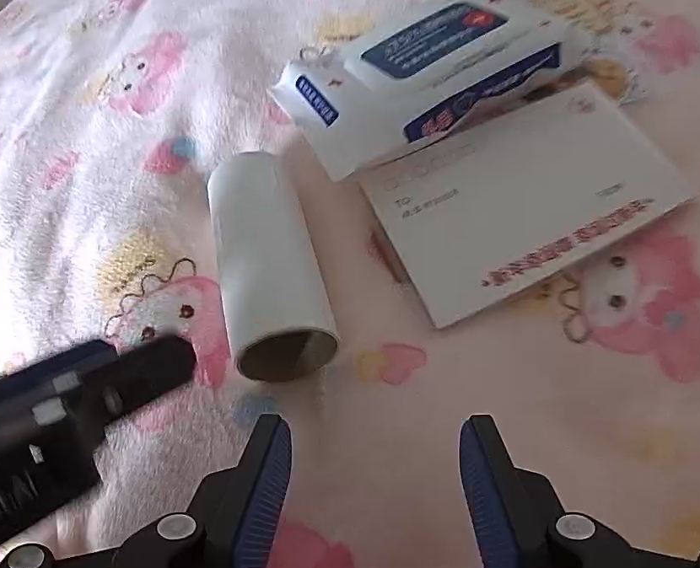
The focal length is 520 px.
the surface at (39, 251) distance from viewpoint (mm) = 268
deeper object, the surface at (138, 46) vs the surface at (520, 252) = surface at (138, 46)
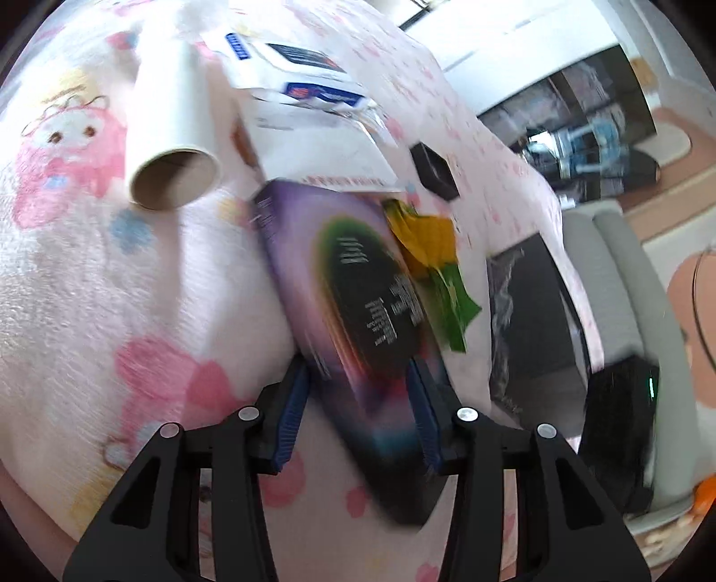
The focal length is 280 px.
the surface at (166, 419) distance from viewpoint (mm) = 68
